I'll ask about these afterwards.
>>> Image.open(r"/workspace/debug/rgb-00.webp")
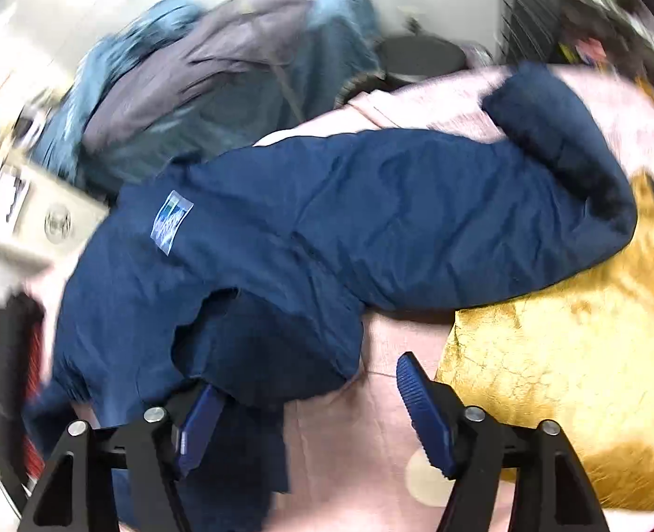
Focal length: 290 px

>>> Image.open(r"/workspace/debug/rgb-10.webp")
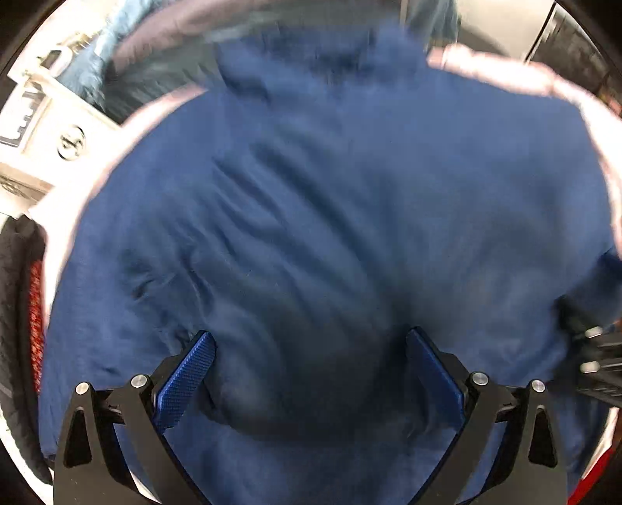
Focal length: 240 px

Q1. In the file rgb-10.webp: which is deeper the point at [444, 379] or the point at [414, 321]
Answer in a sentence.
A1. Comparing the point at [414, 321] and the point at [444, 379], the more distant object is the point at [414, 321].

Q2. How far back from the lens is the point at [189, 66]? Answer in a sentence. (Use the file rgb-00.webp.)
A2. Along the camera's viewing axis, the point at [189, 66] is 54.6 cm out.

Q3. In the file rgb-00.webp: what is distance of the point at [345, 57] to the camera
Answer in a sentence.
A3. From the look of it, the point at [345, 57] is 58.9 cm from the camera.

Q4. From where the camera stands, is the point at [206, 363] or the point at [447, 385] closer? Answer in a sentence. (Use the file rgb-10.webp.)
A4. Weighing the point at [206, 363] against the point at [447, 385] for camera distance, the nearer is the point at [447, 385].

